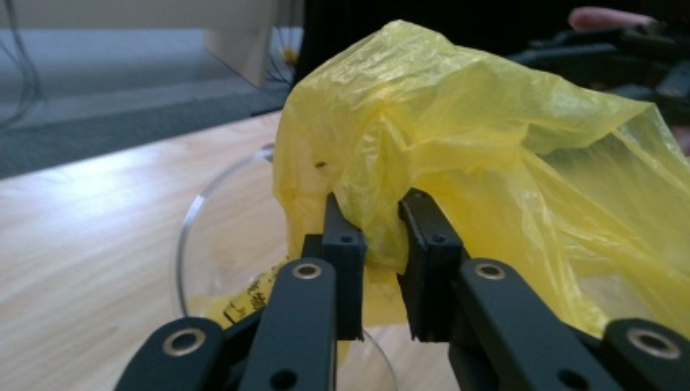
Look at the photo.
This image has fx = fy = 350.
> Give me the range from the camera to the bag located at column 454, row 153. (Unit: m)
0.105 m, roughly.
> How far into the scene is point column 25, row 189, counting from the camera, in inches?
Approximately 12.0 in.
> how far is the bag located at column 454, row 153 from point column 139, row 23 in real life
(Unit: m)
Estimated: 1.650 m.
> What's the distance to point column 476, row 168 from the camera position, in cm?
11.2 cm from the camera.
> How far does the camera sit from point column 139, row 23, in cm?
136.9 cm from the camera.
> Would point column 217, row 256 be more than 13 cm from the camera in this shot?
Yes.
